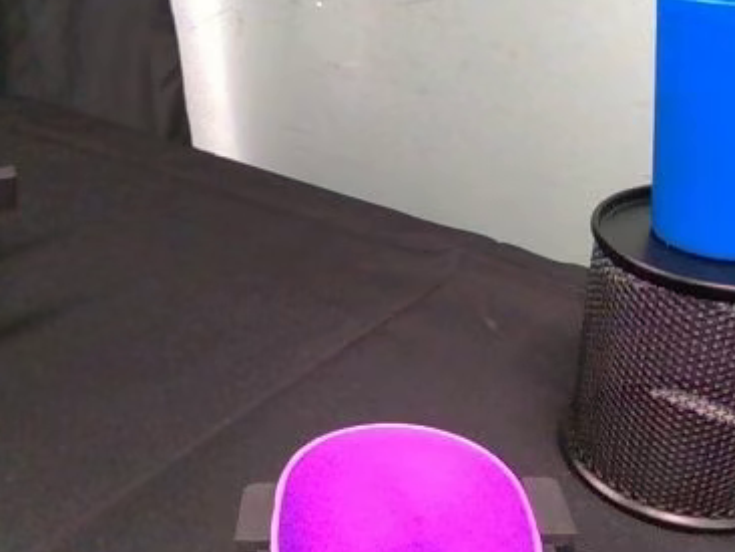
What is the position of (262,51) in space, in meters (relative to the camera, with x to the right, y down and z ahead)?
(-0.131, -0.279, 0.968)

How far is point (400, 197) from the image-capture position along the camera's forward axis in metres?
0.920

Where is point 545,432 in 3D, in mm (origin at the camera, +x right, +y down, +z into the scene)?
(73, 64, 330)

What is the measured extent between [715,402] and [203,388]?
0.210 metres

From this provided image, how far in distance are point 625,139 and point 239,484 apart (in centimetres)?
54.8

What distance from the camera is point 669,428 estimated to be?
267mm

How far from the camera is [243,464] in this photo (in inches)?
12.24

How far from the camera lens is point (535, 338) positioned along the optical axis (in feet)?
1.283

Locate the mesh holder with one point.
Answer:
(705, 364)

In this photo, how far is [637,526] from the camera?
0.283 metres

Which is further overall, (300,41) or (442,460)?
(300,41)

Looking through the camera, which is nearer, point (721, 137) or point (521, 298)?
point (721, 137)

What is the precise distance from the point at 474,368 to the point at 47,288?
0.795 ft

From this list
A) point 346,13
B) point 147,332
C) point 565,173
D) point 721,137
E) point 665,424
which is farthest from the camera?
point 346,13

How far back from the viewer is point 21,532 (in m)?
0.277

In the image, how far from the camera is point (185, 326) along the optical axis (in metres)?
0.404

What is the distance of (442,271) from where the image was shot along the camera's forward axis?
453 millimetres

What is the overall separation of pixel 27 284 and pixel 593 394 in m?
0.318
